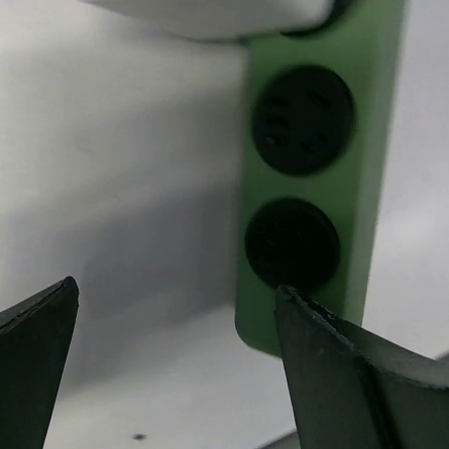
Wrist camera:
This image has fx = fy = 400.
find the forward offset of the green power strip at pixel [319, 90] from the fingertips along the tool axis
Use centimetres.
Projected onto the approach axis, the distance from the fingertips to the green power strip at pixel [319, 90] comes to 3.2 cm.
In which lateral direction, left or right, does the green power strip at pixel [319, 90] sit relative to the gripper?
To grasp the green power strip at pixel [319, 90], the jaws have to slide right.
